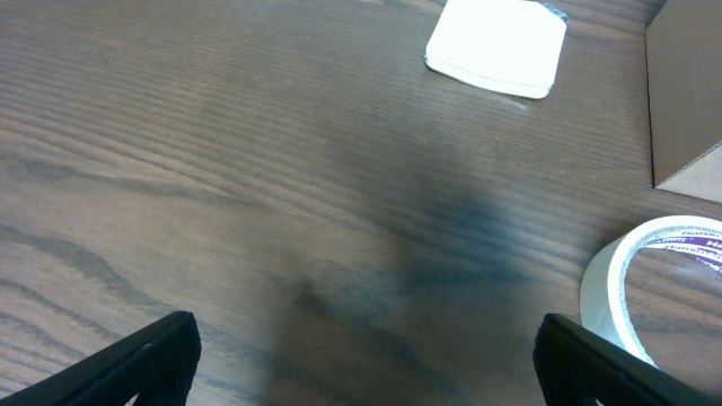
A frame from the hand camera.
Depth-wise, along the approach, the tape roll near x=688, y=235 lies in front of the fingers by 0.076 m.
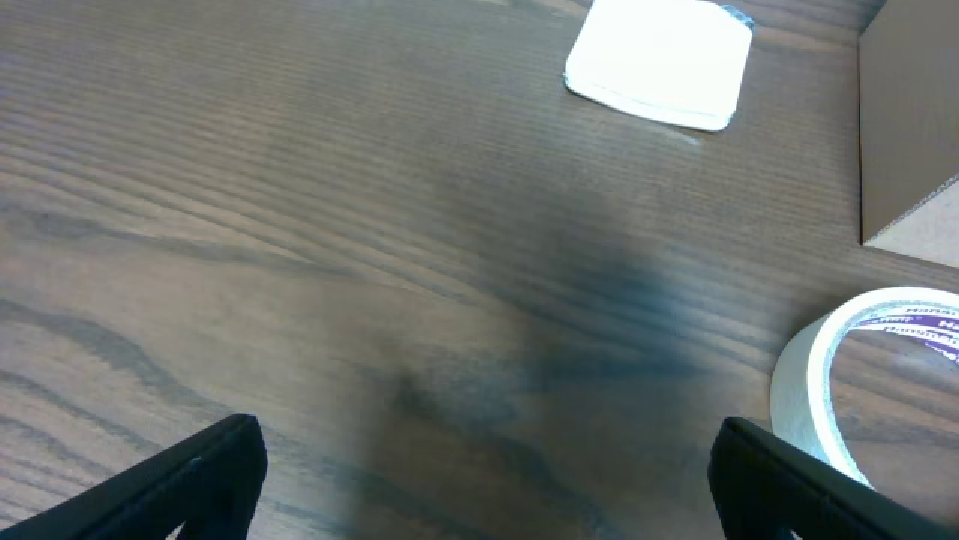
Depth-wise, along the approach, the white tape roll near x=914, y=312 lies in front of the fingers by 0.076 m.
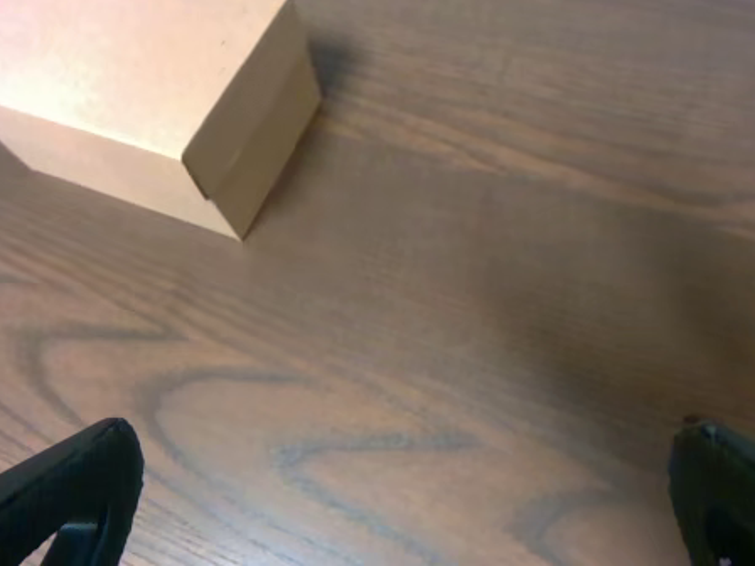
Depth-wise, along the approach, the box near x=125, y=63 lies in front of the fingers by 0.258 m.
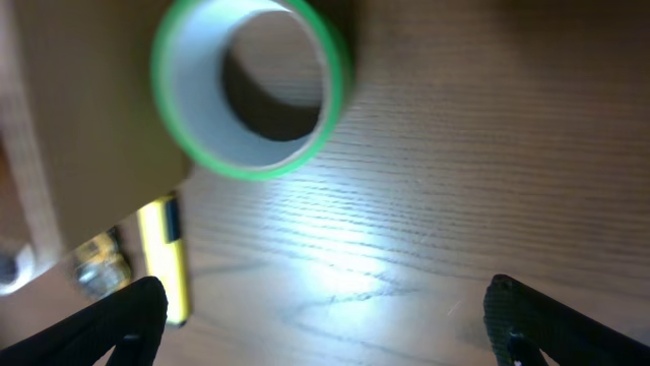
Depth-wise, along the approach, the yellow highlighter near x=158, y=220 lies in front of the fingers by 0.129 m.
